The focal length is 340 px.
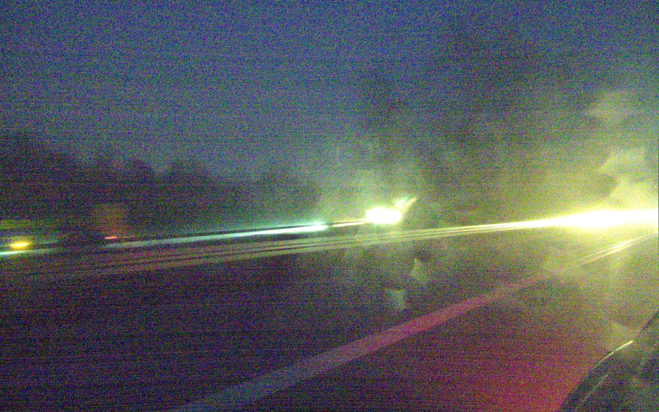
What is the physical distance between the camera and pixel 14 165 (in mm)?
34046

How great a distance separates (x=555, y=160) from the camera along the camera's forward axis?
47158 millimetres

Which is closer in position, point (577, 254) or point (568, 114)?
point (577, 254)

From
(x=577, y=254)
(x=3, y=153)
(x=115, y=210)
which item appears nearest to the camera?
(x=577, y=254)

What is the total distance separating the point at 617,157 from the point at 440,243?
65.7 meters

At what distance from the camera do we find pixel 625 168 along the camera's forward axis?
5637 centimetres

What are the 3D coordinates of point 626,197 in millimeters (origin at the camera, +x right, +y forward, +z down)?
(44657, 50438, -692)

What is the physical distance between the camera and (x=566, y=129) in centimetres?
5210

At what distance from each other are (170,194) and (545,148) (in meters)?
57.9

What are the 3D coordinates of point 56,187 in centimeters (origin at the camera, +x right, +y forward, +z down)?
(-2921, 3711, -156)

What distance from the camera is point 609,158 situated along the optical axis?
56530 millimetres

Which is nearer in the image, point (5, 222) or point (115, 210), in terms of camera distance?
point (5, 222)

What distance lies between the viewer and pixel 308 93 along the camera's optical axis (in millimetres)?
1862

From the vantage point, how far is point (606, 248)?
11.1 meters

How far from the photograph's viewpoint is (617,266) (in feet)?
26.4

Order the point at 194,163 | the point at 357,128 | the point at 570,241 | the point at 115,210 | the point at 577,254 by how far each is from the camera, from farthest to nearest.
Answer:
the point at 194,163, the point at 115,210, the point at 570,241, the point at 577,254, the point at 357,128

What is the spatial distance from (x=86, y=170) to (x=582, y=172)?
67.9 m

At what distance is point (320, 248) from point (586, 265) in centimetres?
645

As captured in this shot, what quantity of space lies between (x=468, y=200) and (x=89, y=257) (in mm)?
46582

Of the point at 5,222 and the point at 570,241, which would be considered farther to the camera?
the point at 5,222

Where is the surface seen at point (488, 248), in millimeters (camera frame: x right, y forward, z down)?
(5322, 11073, 1456)

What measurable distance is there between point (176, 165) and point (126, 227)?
2644 cm

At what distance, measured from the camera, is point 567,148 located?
46346mm
